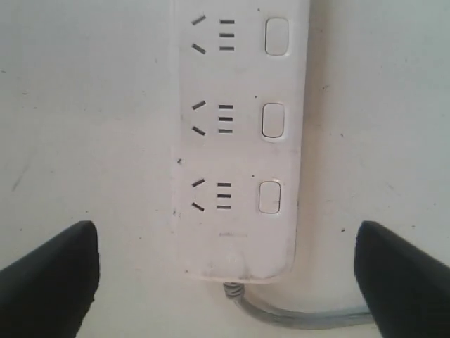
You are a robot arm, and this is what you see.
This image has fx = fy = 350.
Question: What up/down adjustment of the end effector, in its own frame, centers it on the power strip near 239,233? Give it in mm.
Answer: The gripper should go 34 mm down.

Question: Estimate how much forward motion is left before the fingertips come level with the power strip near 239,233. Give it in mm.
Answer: About 59 mm, forward only.

